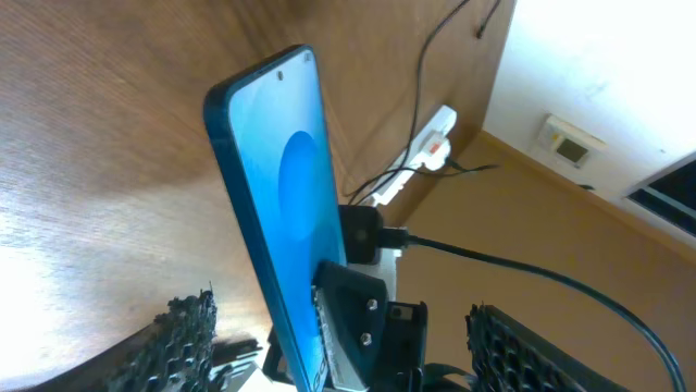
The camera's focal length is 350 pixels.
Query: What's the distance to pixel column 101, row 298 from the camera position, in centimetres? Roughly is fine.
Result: 28 cm
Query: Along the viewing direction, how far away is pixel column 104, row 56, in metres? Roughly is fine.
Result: 0.18 m
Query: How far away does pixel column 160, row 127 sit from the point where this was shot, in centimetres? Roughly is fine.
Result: 23 cm
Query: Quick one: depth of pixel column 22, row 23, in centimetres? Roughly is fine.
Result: 15 cm
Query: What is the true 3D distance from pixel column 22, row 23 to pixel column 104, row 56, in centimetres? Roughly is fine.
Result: 3 cm
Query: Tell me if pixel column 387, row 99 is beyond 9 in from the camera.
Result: yes
